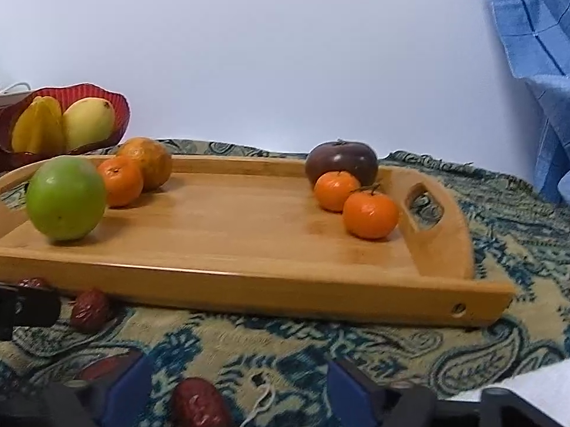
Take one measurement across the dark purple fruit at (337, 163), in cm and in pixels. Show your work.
True span ≈ 6.5 cm
Endpoints: (305, 163), (378, 163)
Span in the image = 378 − 305 = 73 px
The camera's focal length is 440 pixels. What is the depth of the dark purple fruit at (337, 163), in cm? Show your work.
Distance from the camera = focal length × true span / span in the image = 440 × 6.5 / 73 = 39.2 cm
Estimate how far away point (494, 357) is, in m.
0.193
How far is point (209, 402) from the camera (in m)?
0.165
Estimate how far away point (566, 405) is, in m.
0.140
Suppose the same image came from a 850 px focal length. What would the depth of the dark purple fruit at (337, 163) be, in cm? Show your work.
Distance from the camera = focal length × true span / span in the image = 850 × 6.5 / 73 = 75.7 cm
